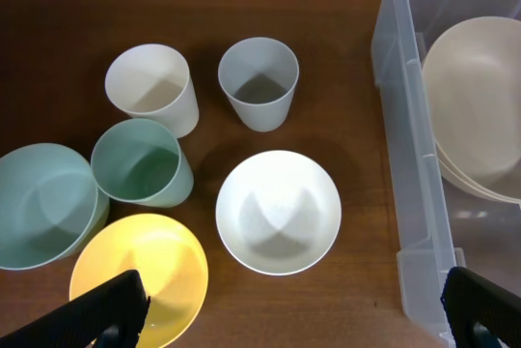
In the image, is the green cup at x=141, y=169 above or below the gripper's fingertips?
The green cup at x=141, y=169 appears above the gripper's fingertips in the image.
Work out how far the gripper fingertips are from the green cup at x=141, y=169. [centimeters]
Estimated at 30 centimeters.
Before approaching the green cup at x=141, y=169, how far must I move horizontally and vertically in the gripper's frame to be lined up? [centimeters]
Aligning the claw with the green cup at x=141, y=169 in the tool frame takes 17 centimeters to the left and 7 centimeters down.
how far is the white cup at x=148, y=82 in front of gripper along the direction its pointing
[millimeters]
The white cup at x=148, y=82: 277 millimeters.
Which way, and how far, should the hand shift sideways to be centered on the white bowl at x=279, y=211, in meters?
0.02 meters to the left, roughly.
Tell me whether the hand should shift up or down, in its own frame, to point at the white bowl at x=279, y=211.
For pointing at the white bowl at x=279, y=211, the required vertical shift in the gripper's own frame is down.
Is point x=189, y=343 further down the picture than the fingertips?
Yes.
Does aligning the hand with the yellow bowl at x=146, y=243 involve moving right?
no
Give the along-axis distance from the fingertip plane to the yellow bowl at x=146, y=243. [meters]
Close to 0.19 meters.
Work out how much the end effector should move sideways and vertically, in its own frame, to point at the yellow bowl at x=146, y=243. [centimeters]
Go 16 centimeters to the left and 13 centimeters down.
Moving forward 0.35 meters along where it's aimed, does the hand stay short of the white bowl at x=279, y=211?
no
